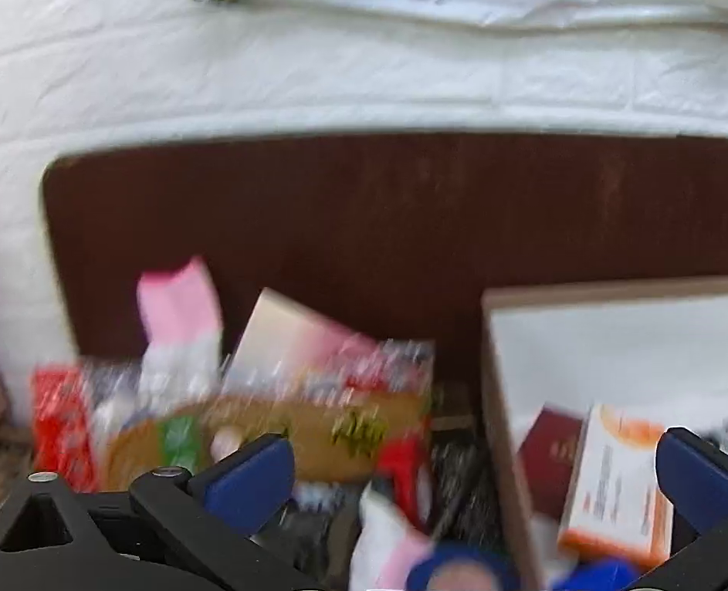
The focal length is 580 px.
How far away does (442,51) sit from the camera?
0.39m

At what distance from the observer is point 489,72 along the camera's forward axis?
39.1 cm

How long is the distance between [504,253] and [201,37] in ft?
0.93

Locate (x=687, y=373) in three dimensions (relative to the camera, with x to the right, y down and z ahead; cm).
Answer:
(27.1, 6.8, 43.0)

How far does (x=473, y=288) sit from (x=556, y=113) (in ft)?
0.48

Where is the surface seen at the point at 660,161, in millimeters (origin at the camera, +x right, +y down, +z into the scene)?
(214, -100, 375)

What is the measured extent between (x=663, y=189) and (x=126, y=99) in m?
0.42

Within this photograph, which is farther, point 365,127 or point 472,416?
point 472,416

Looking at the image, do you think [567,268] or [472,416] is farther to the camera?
[472,416]

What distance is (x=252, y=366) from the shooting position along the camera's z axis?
0.37 meters

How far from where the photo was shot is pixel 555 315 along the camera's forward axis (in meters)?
0.41

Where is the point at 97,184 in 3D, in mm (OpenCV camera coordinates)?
(-218, -88, 425)

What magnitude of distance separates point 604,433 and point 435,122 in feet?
0.82

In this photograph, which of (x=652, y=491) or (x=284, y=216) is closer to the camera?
(x=652, y=491)

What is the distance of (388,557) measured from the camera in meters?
0.28

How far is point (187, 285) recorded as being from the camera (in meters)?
0.43

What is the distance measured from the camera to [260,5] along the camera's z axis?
37.9cm

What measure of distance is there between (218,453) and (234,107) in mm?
247

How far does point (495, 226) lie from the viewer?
1.334ft

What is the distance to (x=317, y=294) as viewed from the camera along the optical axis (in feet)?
1.44

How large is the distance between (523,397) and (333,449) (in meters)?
0.17
